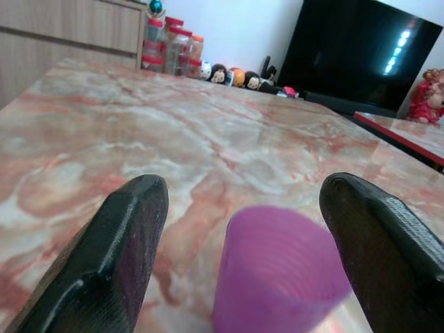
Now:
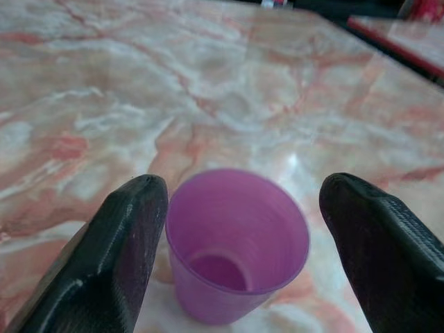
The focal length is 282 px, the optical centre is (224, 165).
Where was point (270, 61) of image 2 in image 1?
[290, 138]
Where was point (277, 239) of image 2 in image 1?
[317, 275]
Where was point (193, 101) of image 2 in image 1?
[224, 163]
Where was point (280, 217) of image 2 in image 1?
[321, 252]
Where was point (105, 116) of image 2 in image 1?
[147, 166]
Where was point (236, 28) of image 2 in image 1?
[258, 110]
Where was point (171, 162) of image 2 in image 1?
[205, 210]
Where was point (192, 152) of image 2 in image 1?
[224, 205]
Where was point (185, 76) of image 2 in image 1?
[216, 142]
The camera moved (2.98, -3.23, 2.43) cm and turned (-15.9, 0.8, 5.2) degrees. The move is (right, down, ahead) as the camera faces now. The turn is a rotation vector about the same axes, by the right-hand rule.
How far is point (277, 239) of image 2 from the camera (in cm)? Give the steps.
Match in image 1: (317, 275)
Lens distortion: small
Corrected for the turn = (317, 275) rotated by (15.9, -0.8, -5.2) degrees = (313, 184)
Shift in y = 184 - 239 = -55 px
Pixels from centre = 184 - 165 = 19 px
Depth = (focal length × move down - pixels from centre × move ahead) / shift = (282 × (-3.23) - 19 × 2.43) / (-55) = (-910.86 - 46.17) / (-55) = -957.03 / (-55) = 17.4 cm
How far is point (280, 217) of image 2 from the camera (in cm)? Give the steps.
Match in image 1: (321, 252)
Lens distortion: small
Corrected for the turn = (321, 252) rotated by (15.9, -0.8, -5.2) degrees = (316, 163)
Shift in y = 163 - 217 = -54 px
Pixels from centre = 163 - 165 = -2 px
Depth = (focal length × move down - pixels from centre × move ahead) / shift = (282 × (-3.23) - (-2) × 2.43) / (-54) = (-910.86 - (-4.86)) / (-54) = -906 / (-54) = 16.8 cm
